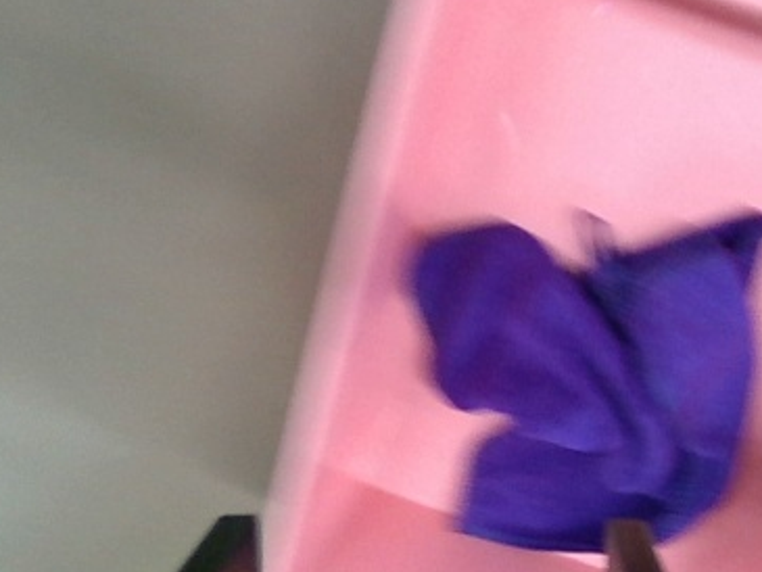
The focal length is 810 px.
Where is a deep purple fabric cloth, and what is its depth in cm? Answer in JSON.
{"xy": [618, 362], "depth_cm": 36.7}
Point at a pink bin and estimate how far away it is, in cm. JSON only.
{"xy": [573, 69], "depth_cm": 36.5}
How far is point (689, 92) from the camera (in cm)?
36.1
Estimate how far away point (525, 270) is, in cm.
38.7
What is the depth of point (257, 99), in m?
0.395
